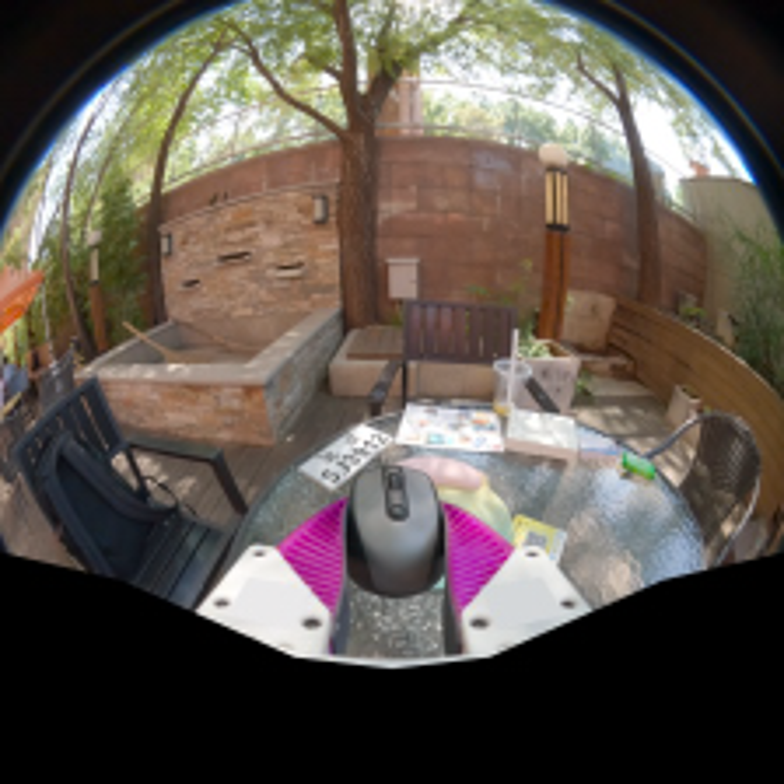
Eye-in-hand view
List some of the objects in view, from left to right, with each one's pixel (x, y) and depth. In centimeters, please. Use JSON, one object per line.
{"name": "white license plate", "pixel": [341, 460], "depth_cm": 53.4}
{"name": "white box", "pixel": [404, 274], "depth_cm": 307.9}
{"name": "colorful paper sheet", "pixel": [421, 425], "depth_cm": 63.6}
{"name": "brown slatted chair", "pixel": [432, 330], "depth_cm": 128.4}
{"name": "clear plastic cup", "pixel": [502, 369], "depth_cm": 64.5}
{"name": "white box", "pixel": [526, 432], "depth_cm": 55.9}
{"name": "yellow card", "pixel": [526, 530], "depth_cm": 38.2}
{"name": "white planter", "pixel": [558, 372], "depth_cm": 169.0}
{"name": "green toy", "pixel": [631, 463], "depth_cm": 45.7}

